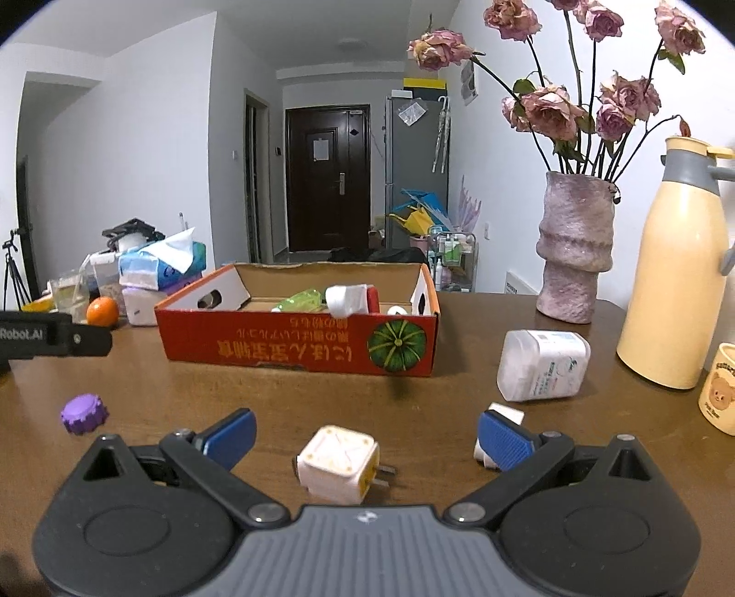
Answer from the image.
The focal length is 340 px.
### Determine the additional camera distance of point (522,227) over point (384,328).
approximately 951 mm

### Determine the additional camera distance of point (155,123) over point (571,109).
approximately 1841 mm

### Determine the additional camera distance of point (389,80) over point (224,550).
approximately 3703 mm

